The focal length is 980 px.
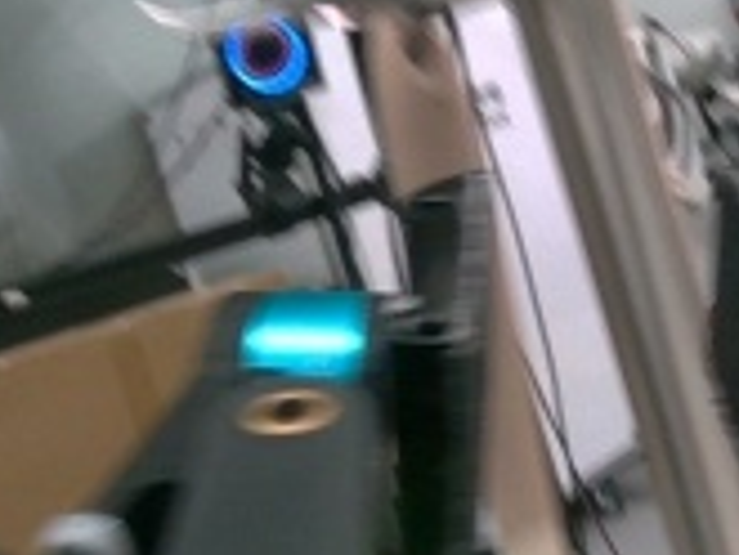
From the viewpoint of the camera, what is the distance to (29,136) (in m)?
2.773

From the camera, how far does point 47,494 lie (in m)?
1.905

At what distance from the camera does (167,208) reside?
2790 millimetres

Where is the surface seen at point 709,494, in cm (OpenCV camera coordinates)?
(6.0, 3.9, 16.8)

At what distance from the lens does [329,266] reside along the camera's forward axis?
7.622 feet

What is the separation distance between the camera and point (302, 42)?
131.4cm

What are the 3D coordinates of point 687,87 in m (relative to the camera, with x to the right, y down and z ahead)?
(1.092, -0.653, 3.201)

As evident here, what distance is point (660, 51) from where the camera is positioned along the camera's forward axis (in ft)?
10.286

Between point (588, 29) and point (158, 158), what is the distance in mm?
2822

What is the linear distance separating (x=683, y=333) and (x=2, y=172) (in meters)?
2.785

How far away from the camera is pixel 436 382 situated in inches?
3.21

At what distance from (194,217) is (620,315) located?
2619 mm

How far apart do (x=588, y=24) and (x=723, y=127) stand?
321.8cm

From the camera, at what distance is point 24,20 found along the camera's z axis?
280.0 cm

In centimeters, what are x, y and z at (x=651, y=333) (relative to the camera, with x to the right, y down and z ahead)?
(4.9, 1.0, 16.5)

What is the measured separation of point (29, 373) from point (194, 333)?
0.317 meters

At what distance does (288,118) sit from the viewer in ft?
4.460
